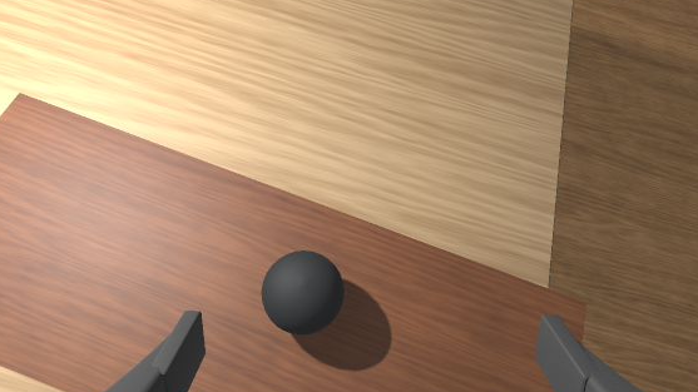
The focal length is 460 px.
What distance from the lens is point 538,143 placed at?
1.623ft

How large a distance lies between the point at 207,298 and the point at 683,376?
1.15 metres

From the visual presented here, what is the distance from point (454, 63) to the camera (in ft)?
1.72

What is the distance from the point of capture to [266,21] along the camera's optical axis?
1.704 feet

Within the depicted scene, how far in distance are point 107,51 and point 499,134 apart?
1.400 feet

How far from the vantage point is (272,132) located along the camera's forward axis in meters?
0.47

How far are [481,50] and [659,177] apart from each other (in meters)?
1.00

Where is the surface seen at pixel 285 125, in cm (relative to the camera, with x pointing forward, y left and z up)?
(47.0, 6.5, 7.2)

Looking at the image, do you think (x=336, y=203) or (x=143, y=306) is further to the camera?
(x=336, y=203)

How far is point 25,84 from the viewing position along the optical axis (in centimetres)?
45.7

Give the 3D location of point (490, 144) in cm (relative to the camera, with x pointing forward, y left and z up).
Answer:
(48.8, -15.1, 5.5)

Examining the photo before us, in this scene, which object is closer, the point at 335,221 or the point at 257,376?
the point at 257,376

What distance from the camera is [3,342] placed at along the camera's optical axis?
36.7cm

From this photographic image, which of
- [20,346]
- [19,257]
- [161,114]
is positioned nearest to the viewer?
[20,346]

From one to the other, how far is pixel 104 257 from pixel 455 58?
41.8 centimetres

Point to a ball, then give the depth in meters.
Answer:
(302, 292), 0.341 meters

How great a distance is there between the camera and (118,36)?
0.49 metres

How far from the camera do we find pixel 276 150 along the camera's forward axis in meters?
0.46
